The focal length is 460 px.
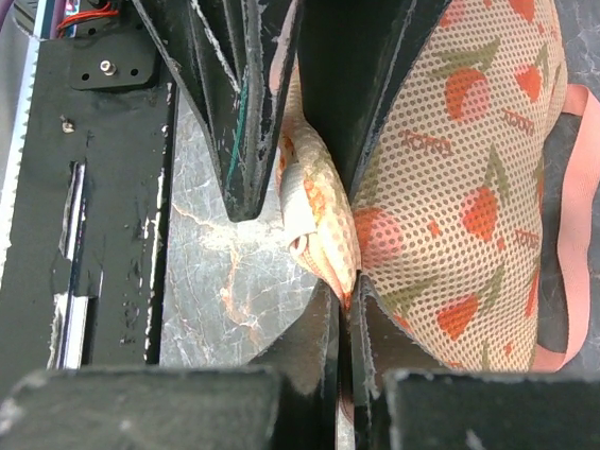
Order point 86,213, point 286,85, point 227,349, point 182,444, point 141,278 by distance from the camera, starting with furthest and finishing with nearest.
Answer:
point 86,213
point 141,278
point 227,349
point 286,85
point 182,444

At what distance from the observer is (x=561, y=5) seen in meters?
0.303

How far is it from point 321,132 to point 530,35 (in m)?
0.119

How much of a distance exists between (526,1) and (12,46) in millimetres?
398

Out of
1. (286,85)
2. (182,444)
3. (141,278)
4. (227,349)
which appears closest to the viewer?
(182,444)

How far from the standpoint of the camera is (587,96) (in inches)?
11.03

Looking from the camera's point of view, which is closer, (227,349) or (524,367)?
(524,367)

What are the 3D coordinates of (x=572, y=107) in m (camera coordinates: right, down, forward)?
(0.178, -0.077, 0.282)

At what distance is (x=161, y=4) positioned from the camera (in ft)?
0.415

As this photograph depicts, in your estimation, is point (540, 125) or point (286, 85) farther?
point (540, 125)

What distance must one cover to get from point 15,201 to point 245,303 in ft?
0.641

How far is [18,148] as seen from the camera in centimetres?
37.6

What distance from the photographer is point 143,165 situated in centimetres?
34.8

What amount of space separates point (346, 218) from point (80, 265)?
0.271 meters

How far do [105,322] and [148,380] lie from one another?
0.317 metres

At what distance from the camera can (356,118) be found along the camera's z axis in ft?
0.430

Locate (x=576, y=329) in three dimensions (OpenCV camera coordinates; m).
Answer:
(0.162, 0.061, 0.251)

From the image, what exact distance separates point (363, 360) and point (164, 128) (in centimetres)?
30.9

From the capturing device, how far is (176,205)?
0.335 metres

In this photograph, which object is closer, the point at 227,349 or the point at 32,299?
the point at 227,349

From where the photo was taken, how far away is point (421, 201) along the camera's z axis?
0.163m

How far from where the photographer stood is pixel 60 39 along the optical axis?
39.3 centimetres

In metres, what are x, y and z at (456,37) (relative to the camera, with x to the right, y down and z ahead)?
(0.062, -0.074, 0.176)
